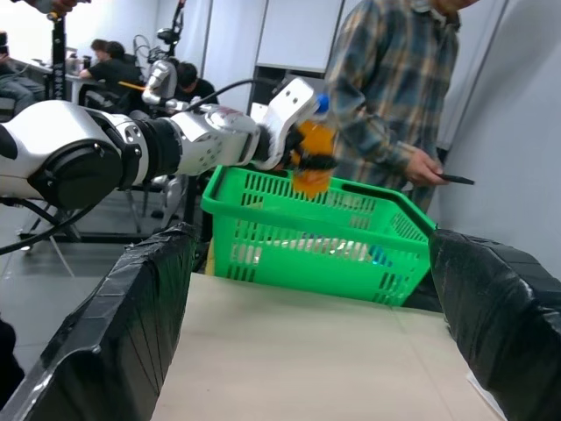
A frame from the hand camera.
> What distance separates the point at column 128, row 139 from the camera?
Estimated at 30.2 cm.
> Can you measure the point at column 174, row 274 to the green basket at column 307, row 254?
45.1 cm or so.
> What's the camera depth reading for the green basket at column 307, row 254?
Depth: 52.5 cm.
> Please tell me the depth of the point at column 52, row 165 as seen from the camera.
Looks like 25.2 cm.
